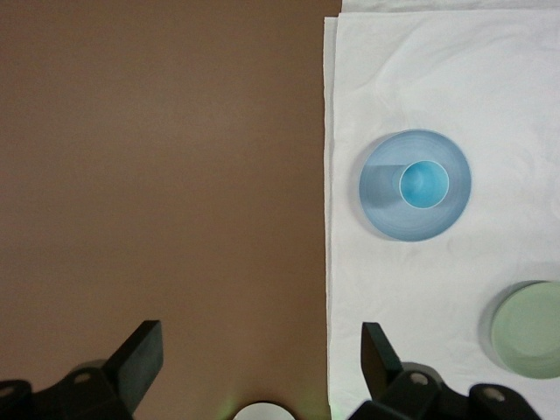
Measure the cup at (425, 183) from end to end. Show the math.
Actual size ~ 8.5 cm
Edge pixels: (399, 193), (447, 175)
Size in the image = sqrt((447 - 399)**2 + (193 - 175)**2) = 51 px
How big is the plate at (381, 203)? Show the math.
Actual size ~ 19.9 cm
Edge pixels: (414, 129), (414, 241)
Size in the image = 241 - 129 = 112 px
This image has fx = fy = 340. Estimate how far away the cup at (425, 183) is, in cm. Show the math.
Depth = focal length * actual size / size in the image = 340 * 8.5 / 51 = 56.7 cm
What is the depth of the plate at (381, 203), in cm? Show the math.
Depth = focal length * actual size / size in the image = 340 * 19.9 / 112 = 60.4 cm
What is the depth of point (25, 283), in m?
0.67
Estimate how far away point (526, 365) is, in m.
0.66
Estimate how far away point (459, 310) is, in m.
0.65
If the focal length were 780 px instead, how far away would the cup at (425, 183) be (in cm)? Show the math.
Depth = focal length * actual size / size in the image = 780 * 8.5 / 51 = 130.0 cm
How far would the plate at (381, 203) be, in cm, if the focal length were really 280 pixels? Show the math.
Depth = focal length * actual size / size in the image = 280 * 19.9 / 112 = 49.8 cm
